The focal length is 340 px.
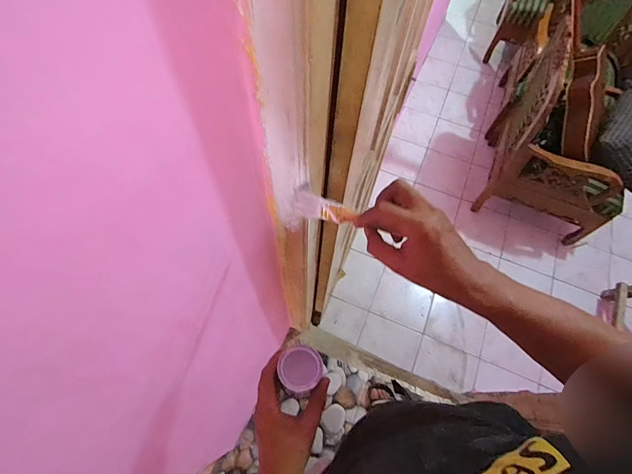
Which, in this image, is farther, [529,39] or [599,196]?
[529,39]

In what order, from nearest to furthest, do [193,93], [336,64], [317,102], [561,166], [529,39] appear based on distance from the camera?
[193,93]
[317,102]
[336,64]
[561,166]
[529,39]

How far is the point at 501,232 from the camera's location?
6.818ft

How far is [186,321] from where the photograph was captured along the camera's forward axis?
1.413 feet

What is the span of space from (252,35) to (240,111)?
7.3 cm

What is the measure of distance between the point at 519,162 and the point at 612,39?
1113mm

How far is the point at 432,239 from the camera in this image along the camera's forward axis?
1.104 feet

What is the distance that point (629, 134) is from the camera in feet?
5.12

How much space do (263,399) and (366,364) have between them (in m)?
1.10

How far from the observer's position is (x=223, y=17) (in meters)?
0.26

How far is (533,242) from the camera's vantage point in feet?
6.70

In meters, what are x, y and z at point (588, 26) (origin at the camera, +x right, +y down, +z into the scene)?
(1.629, -1.260, 2.048)

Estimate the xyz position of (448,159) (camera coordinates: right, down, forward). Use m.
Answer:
(0.891, -0.519, 2.299)

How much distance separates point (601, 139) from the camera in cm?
156.1

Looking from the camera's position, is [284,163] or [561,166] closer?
[284,163]

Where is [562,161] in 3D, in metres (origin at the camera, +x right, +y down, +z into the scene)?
(1.188, -0.366, 1.653)

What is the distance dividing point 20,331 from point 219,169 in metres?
0.22

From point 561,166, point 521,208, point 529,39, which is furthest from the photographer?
point 529,39

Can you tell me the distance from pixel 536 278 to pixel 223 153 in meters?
2.10

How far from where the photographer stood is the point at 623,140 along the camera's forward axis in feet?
5.13

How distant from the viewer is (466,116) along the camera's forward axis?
2.51 metres

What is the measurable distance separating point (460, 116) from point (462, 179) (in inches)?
22.74

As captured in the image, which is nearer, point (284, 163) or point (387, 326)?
point (284, 163)
